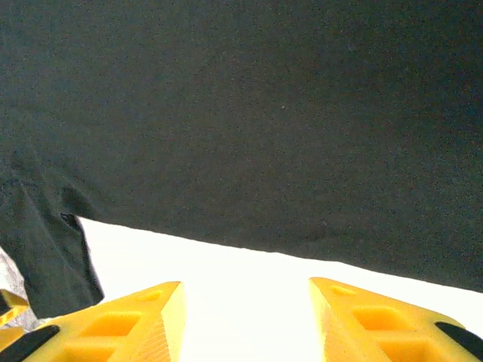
> How far forward of the tool tip is the black cloth located at 304,128, along the tool axis?
around 4.1in
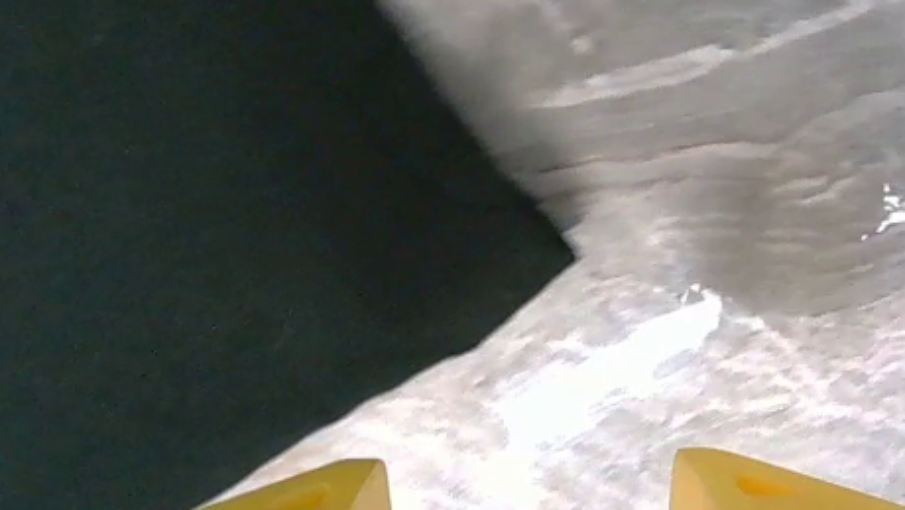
> How far forward of the tool tip is the black cloth located at 197,213, along the tool axis?
around 1.5in
